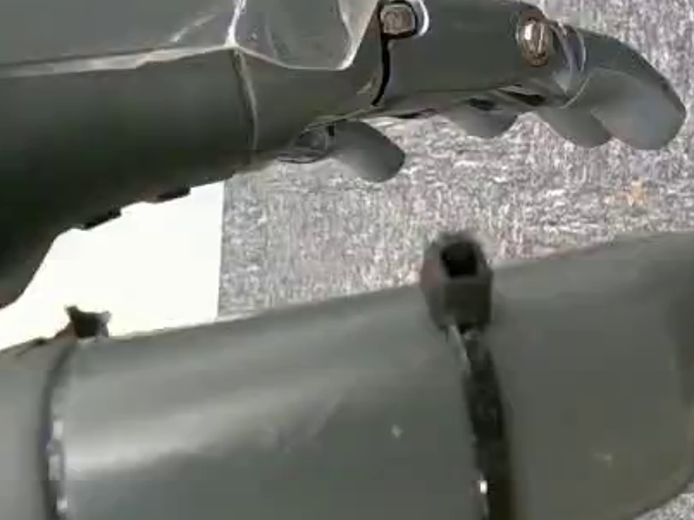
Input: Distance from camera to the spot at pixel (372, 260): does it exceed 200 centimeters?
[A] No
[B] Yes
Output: [A]
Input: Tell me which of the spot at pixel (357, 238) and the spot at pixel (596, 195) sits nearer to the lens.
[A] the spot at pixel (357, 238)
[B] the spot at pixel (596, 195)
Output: [B]
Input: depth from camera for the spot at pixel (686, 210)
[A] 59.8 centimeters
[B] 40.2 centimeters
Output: [A]
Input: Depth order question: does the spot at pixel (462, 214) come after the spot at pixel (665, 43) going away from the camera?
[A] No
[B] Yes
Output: [B]
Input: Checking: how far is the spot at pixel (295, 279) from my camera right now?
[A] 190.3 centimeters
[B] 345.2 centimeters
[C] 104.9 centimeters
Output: [C]
